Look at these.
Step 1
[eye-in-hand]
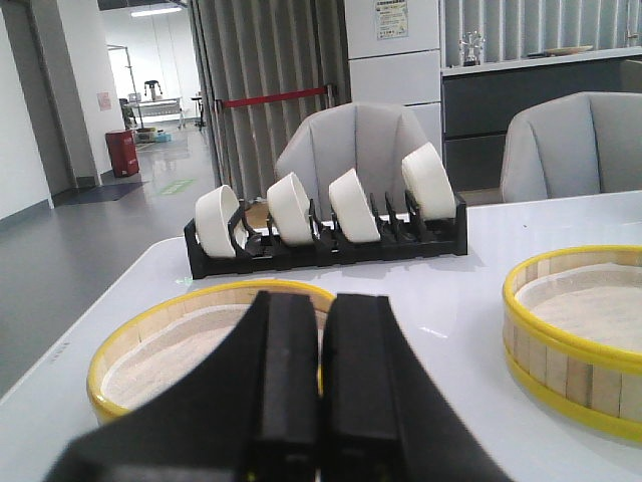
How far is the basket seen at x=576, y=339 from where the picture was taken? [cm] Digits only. 35.9
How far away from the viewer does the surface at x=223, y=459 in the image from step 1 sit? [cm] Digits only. 6.3
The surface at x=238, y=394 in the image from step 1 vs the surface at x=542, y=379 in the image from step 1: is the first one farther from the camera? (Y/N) N
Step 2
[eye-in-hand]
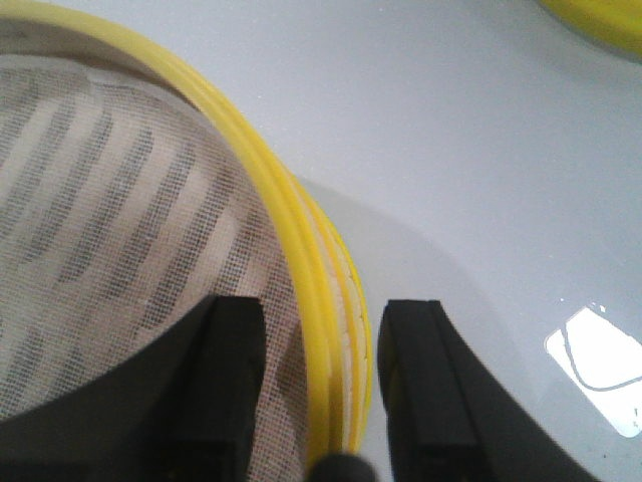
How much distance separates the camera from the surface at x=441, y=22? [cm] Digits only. 25.4
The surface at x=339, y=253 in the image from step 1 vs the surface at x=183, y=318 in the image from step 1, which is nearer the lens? surface at x=183, y=318 in the image from step 1
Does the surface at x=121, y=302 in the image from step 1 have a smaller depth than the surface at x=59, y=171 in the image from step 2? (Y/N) N
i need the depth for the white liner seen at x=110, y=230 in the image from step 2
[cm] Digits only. 15.6
